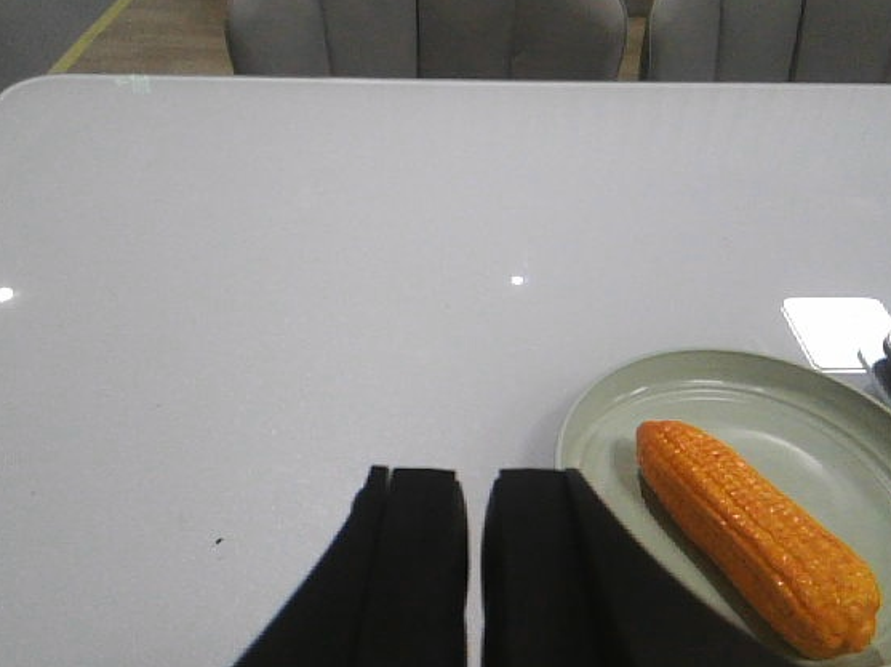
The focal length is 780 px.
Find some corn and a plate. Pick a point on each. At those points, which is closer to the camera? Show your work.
Corn: at (808, 584), depth ≈ 32.5 cm
Plate: at (823, 440), depth ≈ 43.2 cm
Comparison: 32.5 < 43.2
Answer: corn
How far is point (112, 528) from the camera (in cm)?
38.6
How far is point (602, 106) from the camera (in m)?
0.777
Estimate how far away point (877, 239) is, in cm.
60.8
